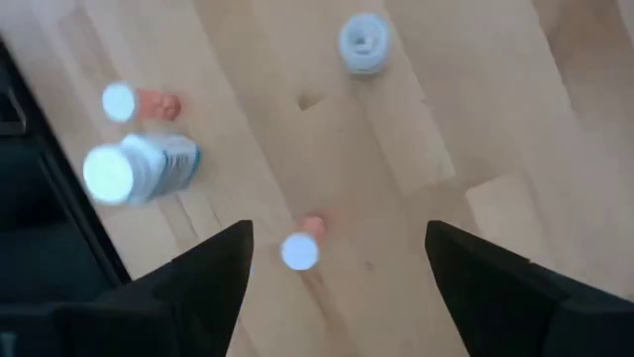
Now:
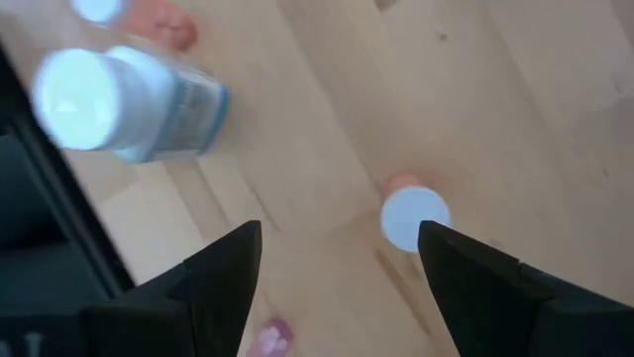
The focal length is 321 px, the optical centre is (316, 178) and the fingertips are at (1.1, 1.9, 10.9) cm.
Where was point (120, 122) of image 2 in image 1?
[132, 187]
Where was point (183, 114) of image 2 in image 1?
[170, 173]
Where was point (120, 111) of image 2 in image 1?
[133, 181]
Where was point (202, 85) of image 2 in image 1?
[182, 154]
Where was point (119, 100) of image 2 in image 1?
[132, 175]
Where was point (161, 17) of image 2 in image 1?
[157, 101]
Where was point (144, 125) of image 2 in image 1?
[146, 186]
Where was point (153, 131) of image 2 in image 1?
[151, 188]
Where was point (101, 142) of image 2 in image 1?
[121, 200]
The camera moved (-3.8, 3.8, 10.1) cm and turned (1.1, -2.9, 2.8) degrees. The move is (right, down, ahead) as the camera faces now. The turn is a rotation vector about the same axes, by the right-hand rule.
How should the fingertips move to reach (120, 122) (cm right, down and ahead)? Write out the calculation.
Same point in image 1: (132, 187)
Lens distortion: small
Corrected for the turn = (132, 187) rotated by (-1.1, 2.9, -2.8) degrees = (154, 201)
Parallax in y = 201 - 122 = 79 px
Pixels from centre = 201 - 178 = 23 px
Depth = (focal length * move down - pixels from centre * move ahead) / parallax = (321 * 3.8 - 23 * 10.1) / 79 = (1219.8 - 232.3) / 79 = 987.5 / 79 = 12.5 cm
Right of the camera = (x - centre x) * depth / focal length = (120 - 316) * 12.5 / 321 = -7.6 cm
Down from the camera = (y - centre y) * depth / focal length = (122 - 178) * 12.5 / 321 = -2.2 cm
From the fingertips = (right, down, depth) - fingertips = (-7.6, -2.2, 12.5) - (1.1, 1.9, 10.9) = (-8.7, -4.1, 1.6) cm
Between the fingers? no
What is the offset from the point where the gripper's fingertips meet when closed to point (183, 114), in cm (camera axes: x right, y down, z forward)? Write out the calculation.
Same point in image 1: (170, 173)
Lens distortion: small
Corrected for the turn = (170, 173) rotated by (-1.1, 2.9, -2.8) degrees = (189, 186)
Parallax in y = 186 - 114 = 72 px
Pixels from centre = 186 - 178 = 8 px
Depth = (focal length * move down - pixels from centre * move ahead) / parallax = (321 * 3.8 - 8 * 10.1) / 72 = (1219.8 - 80.8) / 72 = 1139 / 72 = 15.8 cm
Right of the camera = (x - centre x) * depth / focal length = (183 - 316) * 15.8 / 321 = -6.5 cm
Down from the camera = (y - centre y) * depth / focal length = (114 - 178) * 15.8 / 321 = -3.2 cm
From the fingertips = (right, down, depth) - fingertips = (-6.5, -3.2, 15.8) - (1.1, 1.9, 10.9) = (-7.6, -5.1, 4.9) cm
Between the fingers? no
